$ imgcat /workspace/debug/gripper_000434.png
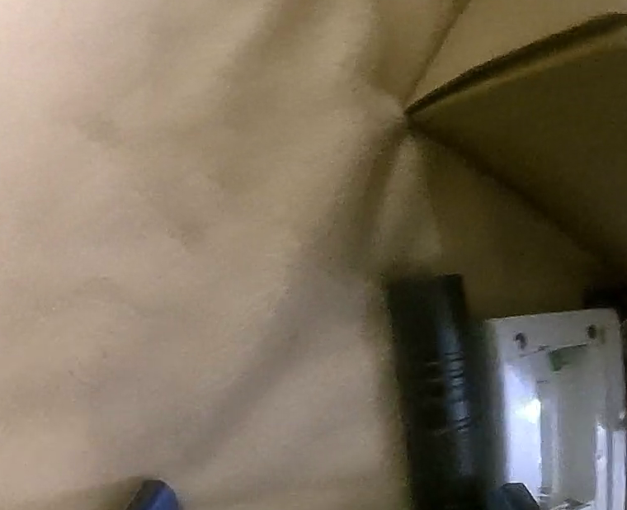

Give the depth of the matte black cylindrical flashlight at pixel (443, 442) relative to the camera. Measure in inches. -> 3.7 inches
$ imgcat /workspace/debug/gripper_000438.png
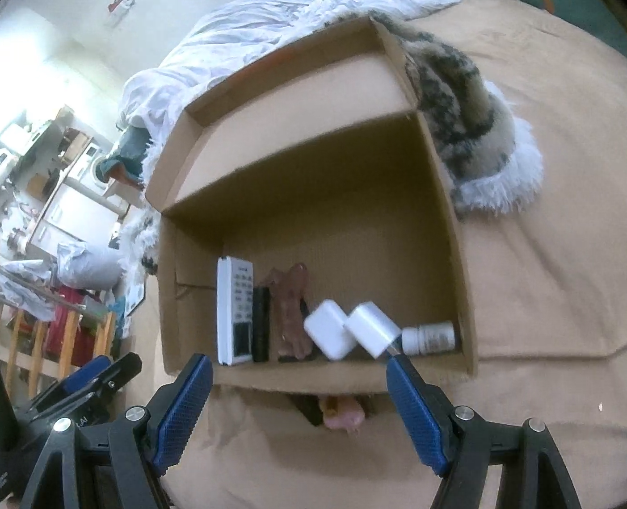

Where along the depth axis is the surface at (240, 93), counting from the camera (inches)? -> 12.4 inches
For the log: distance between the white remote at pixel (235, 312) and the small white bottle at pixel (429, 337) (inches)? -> 7.8 inches
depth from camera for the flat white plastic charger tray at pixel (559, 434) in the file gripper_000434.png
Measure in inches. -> 4.0 inches
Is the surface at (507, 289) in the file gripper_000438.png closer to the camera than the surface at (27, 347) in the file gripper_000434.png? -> No
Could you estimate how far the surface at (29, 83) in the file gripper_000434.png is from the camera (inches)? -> 3.4 inches
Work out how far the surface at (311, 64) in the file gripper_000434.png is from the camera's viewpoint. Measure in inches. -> 3.9 inches
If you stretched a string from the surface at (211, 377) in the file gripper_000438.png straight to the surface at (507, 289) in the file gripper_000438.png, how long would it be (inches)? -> 9.6 inches
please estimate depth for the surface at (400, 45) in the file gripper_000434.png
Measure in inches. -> 4.2 inches
